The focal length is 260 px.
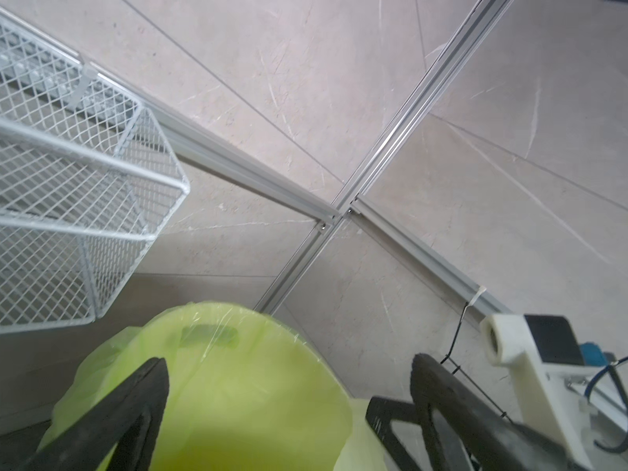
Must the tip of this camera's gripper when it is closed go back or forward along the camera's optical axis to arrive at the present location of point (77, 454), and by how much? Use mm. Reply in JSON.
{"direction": "back", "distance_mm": 44}

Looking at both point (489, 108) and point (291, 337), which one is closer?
point (291, 337)

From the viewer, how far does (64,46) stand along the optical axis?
0.545 feet

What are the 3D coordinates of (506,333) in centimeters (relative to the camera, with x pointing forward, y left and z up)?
(19.2, -12.7, -6.1)

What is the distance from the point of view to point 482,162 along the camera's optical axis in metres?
0.502

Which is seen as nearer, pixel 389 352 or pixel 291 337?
pixel 291 337

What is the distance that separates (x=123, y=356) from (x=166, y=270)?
0.210 metres

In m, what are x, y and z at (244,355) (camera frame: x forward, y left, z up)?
(0.308, 0.083, -0.131)

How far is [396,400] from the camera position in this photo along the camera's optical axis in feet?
0.548

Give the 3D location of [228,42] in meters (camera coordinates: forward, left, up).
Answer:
(0.245, 0.085, 0.178)

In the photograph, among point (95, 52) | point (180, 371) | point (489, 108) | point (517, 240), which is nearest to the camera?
point (95, 52)

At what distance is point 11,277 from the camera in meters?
0.163

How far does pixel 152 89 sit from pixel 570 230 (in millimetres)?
585

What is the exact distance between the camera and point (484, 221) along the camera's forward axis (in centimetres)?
48.9

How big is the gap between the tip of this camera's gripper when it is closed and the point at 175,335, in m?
0.182

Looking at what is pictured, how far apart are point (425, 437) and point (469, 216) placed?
48.1 cm

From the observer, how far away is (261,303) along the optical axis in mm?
619

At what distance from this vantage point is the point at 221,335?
11.16 inches

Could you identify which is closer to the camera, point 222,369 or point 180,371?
point 180,371

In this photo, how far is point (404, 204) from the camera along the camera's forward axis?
554 mm

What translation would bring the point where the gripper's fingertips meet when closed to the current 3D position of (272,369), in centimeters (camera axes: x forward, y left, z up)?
(22.3, 4.2, -10.3)

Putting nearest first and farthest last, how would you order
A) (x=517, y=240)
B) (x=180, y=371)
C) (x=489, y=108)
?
(x=180, y=371) < (x=517, y=240) < (x=489, y=108)

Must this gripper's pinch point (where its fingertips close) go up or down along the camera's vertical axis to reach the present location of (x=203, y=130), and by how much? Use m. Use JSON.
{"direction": "up", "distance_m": 0.155}

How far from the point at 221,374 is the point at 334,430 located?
135mm

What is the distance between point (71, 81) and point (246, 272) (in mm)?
388

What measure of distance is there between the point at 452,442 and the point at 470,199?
496mm

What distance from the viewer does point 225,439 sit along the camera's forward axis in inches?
12.34
